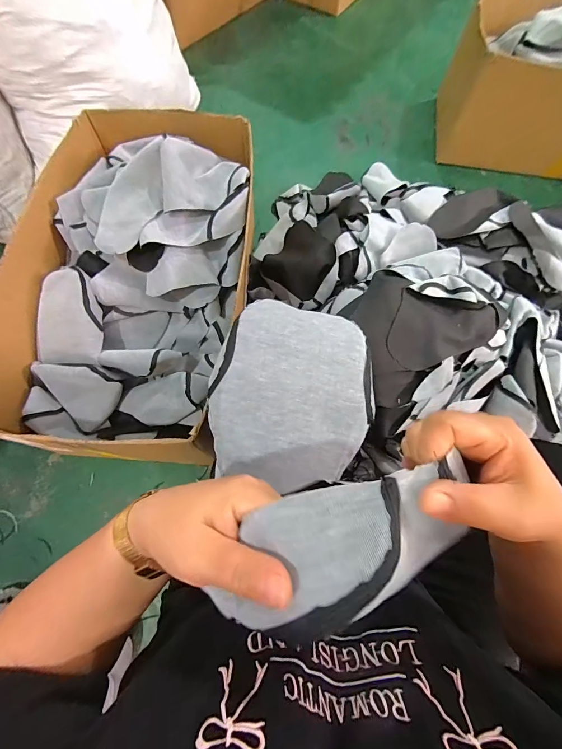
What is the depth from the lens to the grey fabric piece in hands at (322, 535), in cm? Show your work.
Edge pixels: (211, 601), (469, 479)
Actual span across the view ≈ 15.3 cm
Span in the image = √((469 − 211)² + (601 − 479)²) = 285 px
Focal length ≈ 330 px
Distance = focal length × actual span / span in the image = 330 × 15.3 / 285 = 17.7 cm
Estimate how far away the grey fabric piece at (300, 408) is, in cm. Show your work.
Edge pixels: (280, 301), (280, 494)
Actual span across the view ≈ 23.6 cm
Span in the image = 494 − 301 = 193 px
Distance = focal length × actual span / span in the image = 330 × 23.6 / 193 = 40.4 cm
